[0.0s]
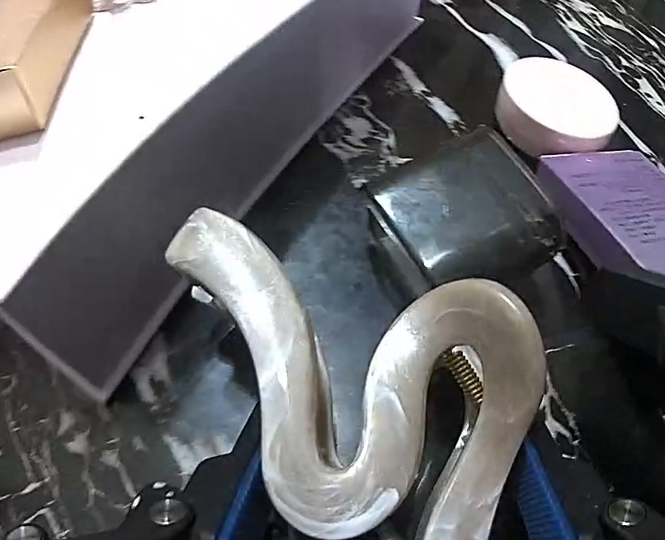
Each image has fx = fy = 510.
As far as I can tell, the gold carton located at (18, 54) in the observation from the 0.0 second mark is 16 cm from the camera.
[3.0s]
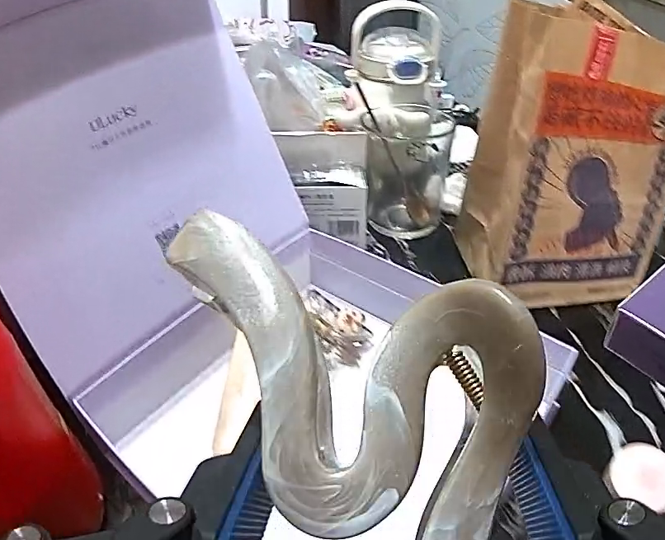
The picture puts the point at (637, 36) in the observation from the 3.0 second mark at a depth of 26 cm.
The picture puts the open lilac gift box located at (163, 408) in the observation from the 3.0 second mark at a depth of 33 cm.
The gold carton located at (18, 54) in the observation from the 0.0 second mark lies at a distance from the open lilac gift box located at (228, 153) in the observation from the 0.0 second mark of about 11 cm.
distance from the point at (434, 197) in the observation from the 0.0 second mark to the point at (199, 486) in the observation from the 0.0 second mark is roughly 9 cm
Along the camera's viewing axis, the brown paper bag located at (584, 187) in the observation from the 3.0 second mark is 33 cm out.
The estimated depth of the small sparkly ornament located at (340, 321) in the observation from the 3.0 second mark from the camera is 35 cm.
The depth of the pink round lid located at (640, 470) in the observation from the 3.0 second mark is 25 cm.
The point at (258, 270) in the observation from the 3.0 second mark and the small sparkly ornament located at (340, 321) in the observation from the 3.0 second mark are 24 cm apart.
